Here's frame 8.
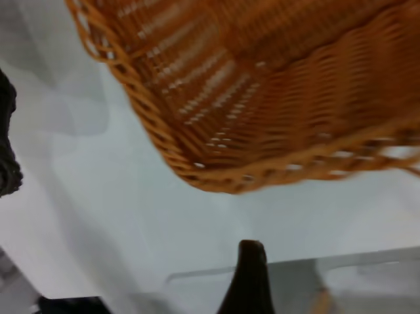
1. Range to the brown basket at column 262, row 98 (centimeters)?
25.3
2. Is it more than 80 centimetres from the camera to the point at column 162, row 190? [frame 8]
No.
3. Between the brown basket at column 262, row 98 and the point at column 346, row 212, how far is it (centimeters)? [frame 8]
11.3
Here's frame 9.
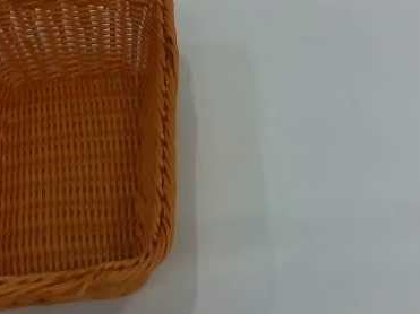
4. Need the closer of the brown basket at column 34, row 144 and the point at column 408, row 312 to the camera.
point at column 408, row 312
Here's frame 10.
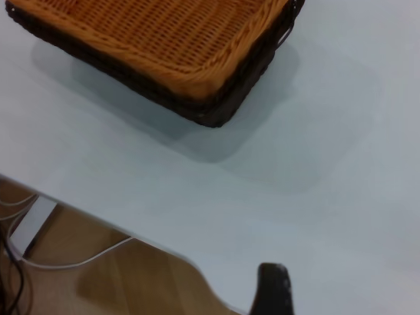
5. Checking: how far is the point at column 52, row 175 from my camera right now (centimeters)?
53.7
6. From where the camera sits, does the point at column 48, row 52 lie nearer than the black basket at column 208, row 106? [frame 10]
No.
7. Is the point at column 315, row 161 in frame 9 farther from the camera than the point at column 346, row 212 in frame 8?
Yes.
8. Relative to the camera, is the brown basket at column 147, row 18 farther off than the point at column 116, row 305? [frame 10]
No.
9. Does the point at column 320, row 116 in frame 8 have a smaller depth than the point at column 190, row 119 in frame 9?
Yes.
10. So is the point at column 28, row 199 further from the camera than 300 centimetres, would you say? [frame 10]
No.
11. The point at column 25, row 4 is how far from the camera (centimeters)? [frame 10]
49.1
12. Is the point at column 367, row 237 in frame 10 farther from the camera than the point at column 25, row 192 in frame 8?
No.
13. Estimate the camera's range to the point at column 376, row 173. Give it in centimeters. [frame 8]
26.7
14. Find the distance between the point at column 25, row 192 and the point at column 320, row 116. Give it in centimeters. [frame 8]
49.3
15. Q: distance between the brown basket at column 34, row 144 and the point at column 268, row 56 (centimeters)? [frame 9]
23.5
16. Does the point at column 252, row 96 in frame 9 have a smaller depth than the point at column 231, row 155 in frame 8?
No.
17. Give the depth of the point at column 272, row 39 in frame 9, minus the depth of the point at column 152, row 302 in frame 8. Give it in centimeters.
15.3
